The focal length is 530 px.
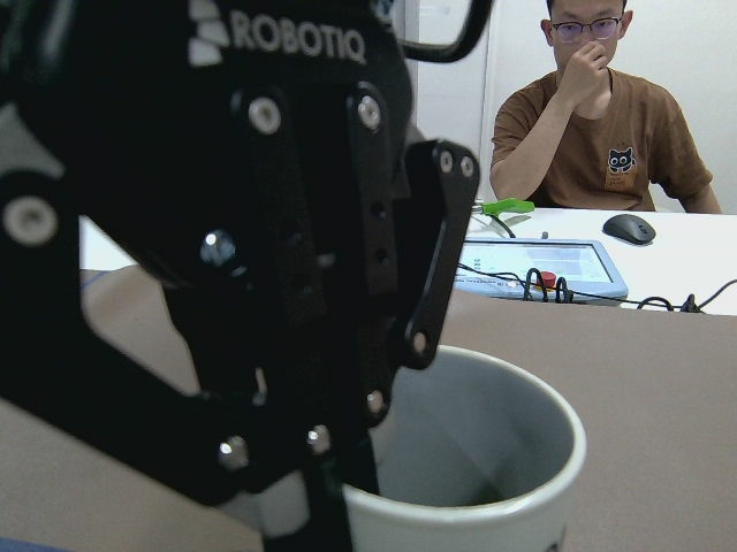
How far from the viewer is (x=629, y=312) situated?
1.983 ft

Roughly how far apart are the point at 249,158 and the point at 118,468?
39.0 centimetres

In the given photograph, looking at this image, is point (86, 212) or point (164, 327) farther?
point (164, 327)

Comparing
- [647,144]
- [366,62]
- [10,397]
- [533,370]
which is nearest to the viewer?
[10,397]

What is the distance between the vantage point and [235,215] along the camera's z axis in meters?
0.101

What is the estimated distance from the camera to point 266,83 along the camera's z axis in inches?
4.00

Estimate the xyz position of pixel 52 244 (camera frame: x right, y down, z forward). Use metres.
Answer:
(-0.050, -0.005, 0.084)

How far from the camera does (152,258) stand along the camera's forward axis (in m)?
0.098

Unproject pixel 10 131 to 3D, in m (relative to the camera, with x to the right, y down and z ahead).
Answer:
(-0.055, -0.022, 0.081)

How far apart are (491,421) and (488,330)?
0.420 metres

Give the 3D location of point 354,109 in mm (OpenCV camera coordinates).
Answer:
(-3, -35, 112)

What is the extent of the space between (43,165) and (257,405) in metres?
0.061

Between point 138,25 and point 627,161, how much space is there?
149.7 centimetres

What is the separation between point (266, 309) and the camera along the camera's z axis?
0.107 metres

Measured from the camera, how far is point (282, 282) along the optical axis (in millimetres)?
106

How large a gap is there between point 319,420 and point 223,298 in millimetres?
37

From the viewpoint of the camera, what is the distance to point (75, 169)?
0.086 metres

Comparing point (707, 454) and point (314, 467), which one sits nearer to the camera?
point (314, 467)

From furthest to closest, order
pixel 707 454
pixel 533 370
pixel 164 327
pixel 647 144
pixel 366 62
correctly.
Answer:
pixel 647 144
pixel 164 327
pixel 533 370
pixel 707 454
pixel 366 62

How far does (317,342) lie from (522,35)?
96.46 inches

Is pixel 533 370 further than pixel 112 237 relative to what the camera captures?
Yes

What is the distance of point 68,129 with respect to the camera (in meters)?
0.084

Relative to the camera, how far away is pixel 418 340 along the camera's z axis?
143mm
